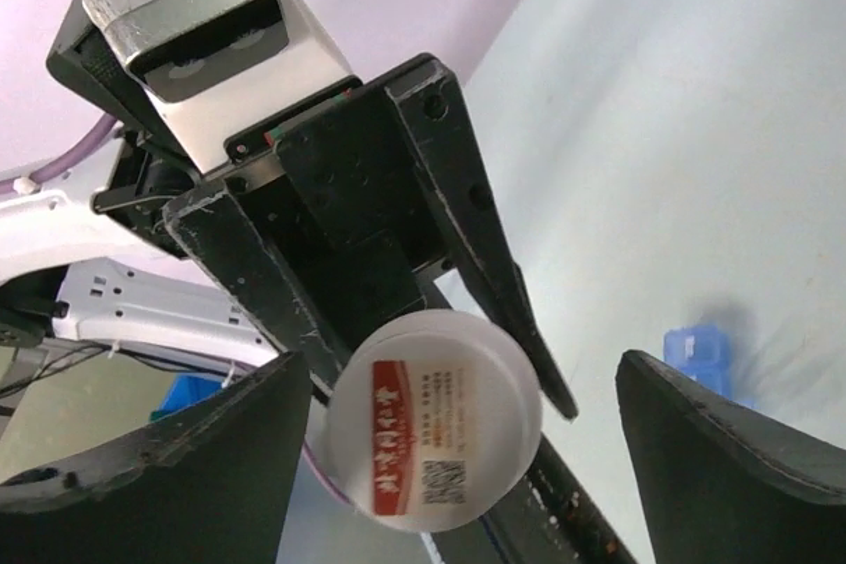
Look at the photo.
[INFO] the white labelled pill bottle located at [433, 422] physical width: 4.3 cm
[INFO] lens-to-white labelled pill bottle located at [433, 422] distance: 11.9 cm
